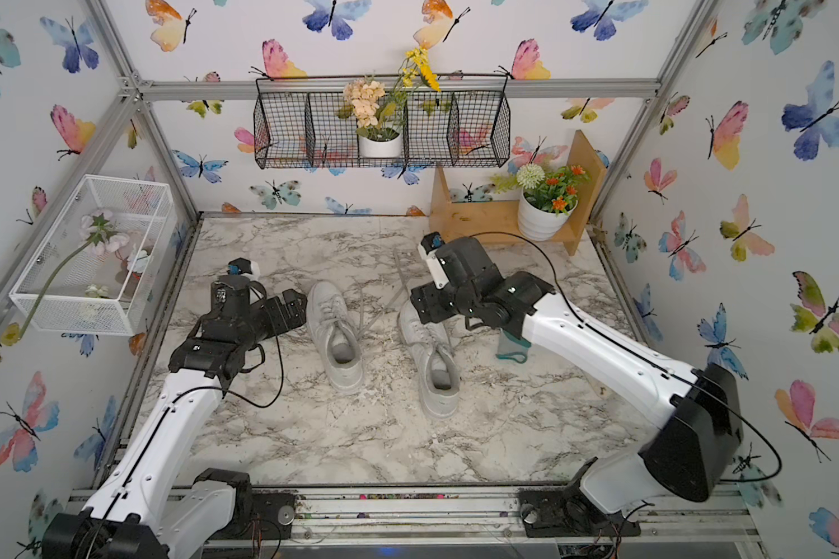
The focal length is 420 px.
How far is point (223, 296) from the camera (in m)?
0.598
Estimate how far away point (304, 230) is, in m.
1.199
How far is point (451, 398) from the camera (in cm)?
78.5
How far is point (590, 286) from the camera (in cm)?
107.7
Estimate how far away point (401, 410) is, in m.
0.879
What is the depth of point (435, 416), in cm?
83.6
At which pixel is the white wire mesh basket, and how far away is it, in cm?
(120, 233), 76.6 cm
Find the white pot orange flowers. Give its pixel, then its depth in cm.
(547, 197), 99.9 cm
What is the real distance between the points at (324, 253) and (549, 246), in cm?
61.8
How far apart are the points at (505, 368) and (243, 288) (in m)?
0.614
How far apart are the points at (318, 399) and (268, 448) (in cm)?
13.2
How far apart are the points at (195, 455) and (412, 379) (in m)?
0.460
